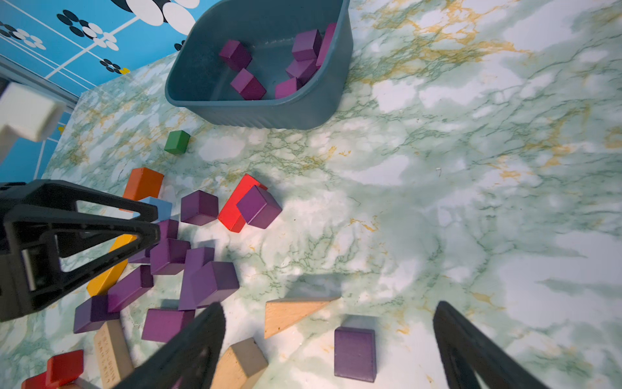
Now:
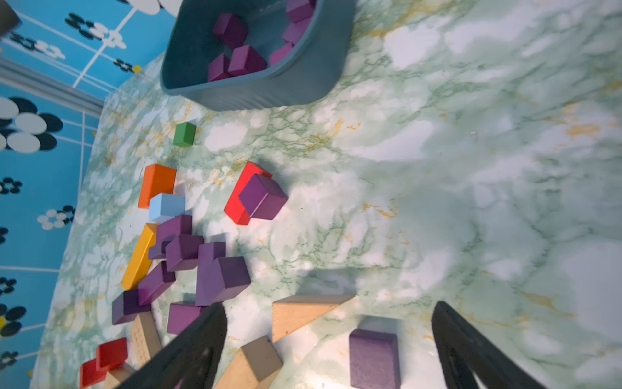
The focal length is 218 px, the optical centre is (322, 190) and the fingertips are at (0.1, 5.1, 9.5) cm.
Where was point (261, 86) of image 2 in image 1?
[268, 111]
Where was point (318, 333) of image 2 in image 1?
[304, 332]
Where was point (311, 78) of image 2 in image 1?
[313, 111]
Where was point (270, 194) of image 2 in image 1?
[268, 204]
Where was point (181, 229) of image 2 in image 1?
[167, 234]
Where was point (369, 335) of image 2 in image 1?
[351, 331]
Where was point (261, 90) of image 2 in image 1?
[267, 114]
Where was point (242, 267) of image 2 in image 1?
[231, 272]
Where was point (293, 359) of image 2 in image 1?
[278, 359]
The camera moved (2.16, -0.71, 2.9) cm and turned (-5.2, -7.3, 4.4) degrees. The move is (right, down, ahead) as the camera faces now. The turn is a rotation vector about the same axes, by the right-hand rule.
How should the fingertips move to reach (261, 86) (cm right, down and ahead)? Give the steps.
In image 1: (268, 111)
Lens distortion: small
With the camera's turn undone = (268, 111) rotated by (5.2, 7.3, -4.4) degrees = (289, 94)
Disparity in x = 289 - 261 = 28 px
Pixels from centre = 289 - 322 = -33 px
Depth = (focal length × move right - pixels from centre × move ahead) / disparity = (218 × 2.16 - (-33) × 2.9) / 28 = (470.88 - (-95.7)) / 28 = 566.58 / 28 = 20.2 cm
Right of the camera ≈ -5.7 cm
Down from the camera ≈ -9.0 cm
From the fingertips = (right, down, depth) - fingertips = (-5.7, -9.0, 20.2) - (0.1, 5.1, 9.5) = (-5.8, -14.1, 10.7) cm
Between the fingers? no
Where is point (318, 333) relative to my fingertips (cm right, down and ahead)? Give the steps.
In image 1: (304, 332)
Lens distortion: small
With the camera's turn undone = (304, 332) rotated by (5.2, 7.3, -4.4) degrees = (342, 305)
Disparity in y = 305 - 333 = -28 px
Pixels from centre = 305 - 190 = 115 px
Depth = (focal length × move down - pixels from centre × move ahead) / disparity = (218 × (-0.71) - 115 × 2.9) / (-28) = (-154.78 - 333.5) / (-28) = -488.28 / (-28) = 17.4 cm
Right of the camera ≈ -0.3 cm
Down from the camera ≈ 10.7 cm
From the fingertips = (right, down, depth) - fingertips = (-0.3, 10.7, 17.4) - (0.1, 5.1, 9.5) = (-0.4, 5.6, 7.9) cm
Between the fingers? no
